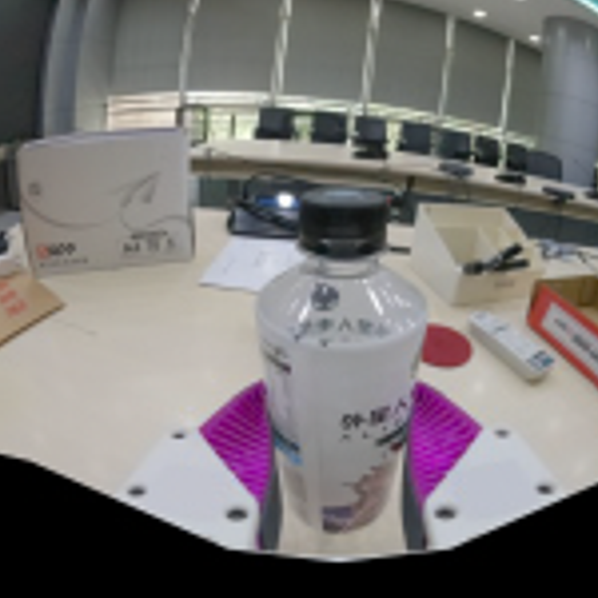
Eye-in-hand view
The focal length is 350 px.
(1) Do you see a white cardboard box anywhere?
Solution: yes
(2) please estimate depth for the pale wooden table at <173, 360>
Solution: about 372 mm
